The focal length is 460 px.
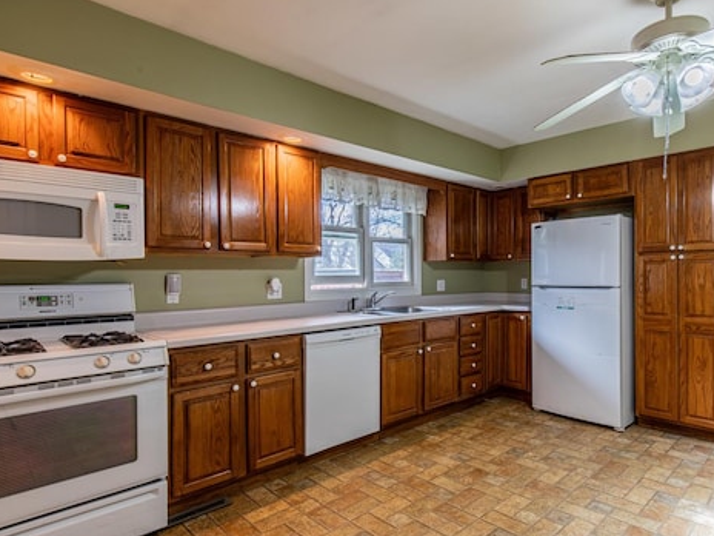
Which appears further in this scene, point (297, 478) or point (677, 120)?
point (297, 478)

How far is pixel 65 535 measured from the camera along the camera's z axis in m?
2.14

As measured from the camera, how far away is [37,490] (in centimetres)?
210

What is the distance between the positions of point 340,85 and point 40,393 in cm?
229

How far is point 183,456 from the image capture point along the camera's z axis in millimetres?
2534

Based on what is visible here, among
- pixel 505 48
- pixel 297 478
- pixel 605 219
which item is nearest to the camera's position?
pixel 505 48

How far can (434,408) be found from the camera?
12.6 feet

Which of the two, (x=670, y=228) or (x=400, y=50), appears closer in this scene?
(x=400, y=50)

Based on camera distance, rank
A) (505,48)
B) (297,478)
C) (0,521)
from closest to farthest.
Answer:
(0,521), (505,48), (297,478)

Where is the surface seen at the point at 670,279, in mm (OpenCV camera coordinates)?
(2392, 88, 3282)

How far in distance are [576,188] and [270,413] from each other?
3.07 m

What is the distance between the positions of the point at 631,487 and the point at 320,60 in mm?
3061

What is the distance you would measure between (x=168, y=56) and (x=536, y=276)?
3.14m

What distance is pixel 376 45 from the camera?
252cm

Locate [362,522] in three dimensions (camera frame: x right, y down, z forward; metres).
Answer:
(0.04, 1.30, 2.36)

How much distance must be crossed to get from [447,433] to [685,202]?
2.51m

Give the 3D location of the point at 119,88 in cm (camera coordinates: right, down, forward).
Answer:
(-112, -86, 239)

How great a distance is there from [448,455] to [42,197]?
276cm

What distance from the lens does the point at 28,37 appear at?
212cm

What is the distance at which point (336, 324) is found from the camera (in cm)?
317

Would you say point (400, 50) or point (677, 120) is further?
point (400, 50)

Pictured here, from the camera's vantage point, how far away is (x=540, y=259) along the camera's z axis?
154 inches

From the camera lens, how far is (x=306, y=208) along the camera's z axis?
3.36m
